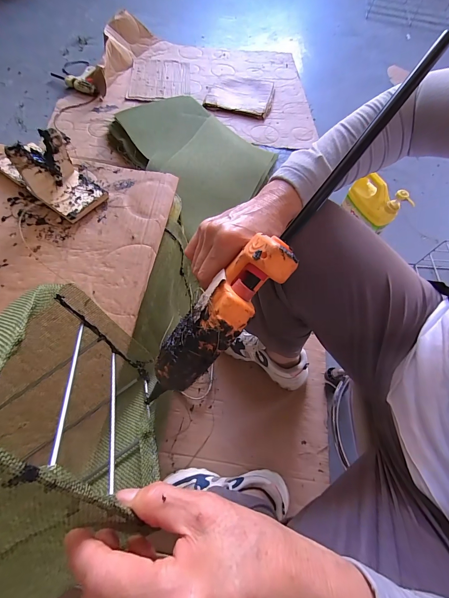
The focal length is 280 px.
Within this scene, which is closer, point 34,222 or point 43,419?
point 43,419

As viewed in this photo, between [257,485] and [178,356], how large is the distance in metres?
0.440

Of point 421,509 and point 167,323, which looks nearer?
point 421,509

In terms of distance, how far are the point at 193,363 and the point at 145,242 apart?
27.5cm

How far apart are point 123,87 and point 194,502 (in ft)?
4.791

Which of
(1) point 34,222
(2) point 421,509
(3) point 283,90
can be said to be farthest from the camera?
(3) point 283,90

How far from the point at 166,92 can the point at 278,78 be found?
1.800 ft

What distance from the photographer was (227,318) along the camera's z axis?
8.66 inches

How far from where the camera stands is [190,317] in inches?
9.44

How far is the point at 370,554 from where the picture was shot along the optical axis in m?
0.263

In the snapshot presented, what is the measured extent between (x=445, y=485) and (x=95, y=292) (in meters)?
0.471

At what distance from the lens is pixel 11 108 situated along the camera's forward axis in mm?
1046

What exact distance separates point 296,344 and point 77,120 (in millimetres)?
1205

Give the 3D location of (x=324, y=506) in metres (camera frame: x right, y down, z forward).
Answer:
(0.110, 0.226, 0.326)

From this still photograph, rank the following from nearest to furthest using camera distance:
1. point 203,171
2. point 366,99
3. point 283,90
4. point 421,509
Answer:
point 421,509
point 203,171
point 283,90
point 366,99

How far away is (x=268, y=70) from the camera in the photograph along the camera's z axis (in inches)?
50.29

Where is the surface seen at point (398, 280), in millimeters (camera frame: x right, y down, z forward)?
(222, -25, 353)

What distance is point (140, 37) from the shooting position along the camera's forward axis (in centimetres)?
123.3

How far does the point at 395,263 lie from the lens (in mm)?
361

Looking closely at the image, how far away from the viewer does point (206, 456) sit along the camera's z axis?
637 millimetres

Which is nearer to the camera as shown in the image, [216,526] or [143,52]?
[216,526]

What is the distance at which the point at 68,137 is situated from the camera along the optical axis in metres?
0.990

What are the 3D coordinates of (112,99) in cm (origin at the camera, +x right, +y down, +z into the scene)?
(-47.1, -84.1, 109.9)
